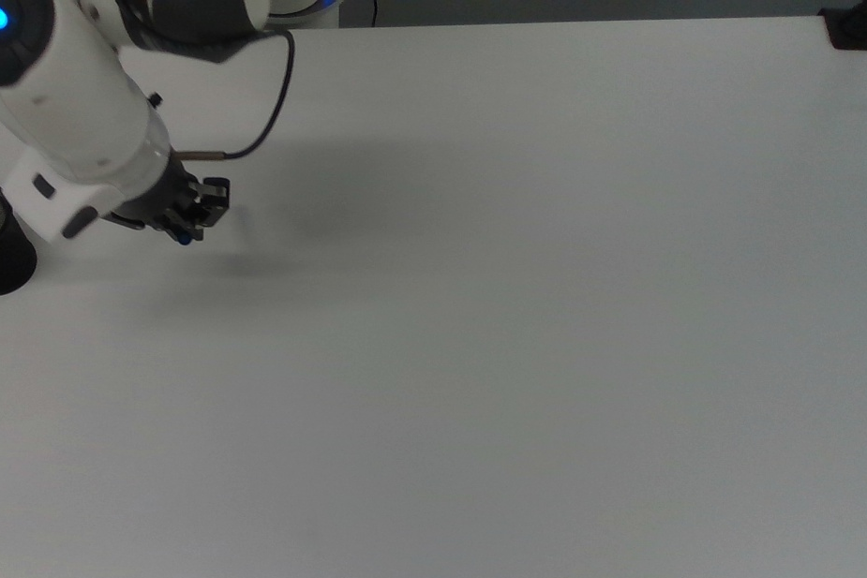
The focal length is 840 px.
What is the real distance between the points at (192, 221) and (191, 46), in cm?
24.2
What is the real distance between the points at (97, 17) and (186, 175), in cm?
17.7
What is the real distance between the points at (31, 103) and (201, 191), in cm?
23.4
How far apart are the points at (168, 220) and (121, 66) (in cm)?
25.0
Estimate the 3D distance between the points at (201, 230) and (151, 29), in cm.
28.4
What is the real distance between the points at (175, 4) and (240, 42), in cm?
5.1
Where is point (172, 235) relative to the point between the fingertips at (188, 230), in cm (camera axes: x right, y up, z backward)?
-1.2, -0.7, 2.0
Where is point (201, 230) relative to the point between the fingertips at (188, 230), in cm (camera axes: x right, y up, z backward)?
1.7, -0.3, 2.0
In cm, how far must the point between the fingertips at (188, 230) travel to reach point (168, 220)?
3.8
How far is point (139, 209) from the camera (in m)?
0.683
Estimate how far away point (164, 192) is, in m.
0.681
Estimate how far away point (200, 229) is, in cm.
80.8
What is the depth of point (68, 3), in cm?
49.9
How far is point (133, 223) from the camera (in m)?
0.783
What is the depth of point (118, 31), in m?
0.558
